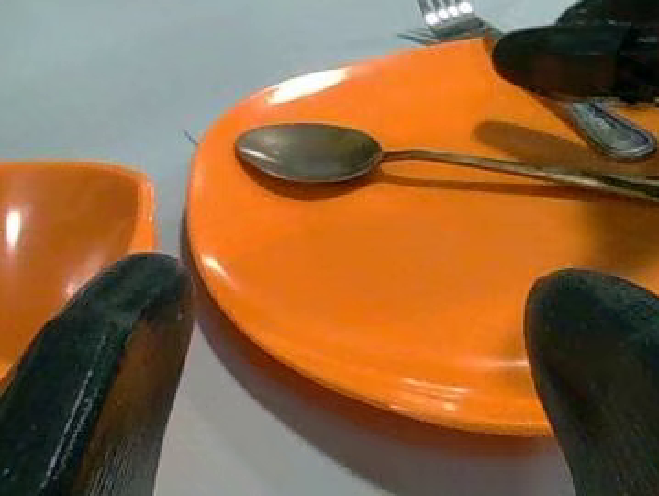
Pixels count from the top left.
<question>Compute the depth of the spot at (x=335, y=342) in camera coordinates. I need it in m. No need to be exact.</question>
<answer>0.22 meters</answer>
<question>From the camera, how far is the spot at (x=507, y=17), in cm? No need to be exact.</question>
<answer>40 centimeters</answer>
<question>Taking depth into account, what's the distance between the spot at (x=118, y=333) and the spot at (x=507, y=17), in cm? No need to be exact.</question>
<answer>37 centimeters</answer>
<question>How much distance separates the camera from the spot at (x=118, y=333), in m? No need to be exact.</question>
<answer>0.08 meters</answer>
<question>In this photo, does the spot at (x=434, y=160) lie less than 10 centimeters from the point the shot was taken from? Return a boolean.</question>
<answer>False</answer>
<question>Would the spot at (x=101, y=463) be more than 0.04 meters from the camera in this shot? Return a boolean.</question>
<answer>True</answer>
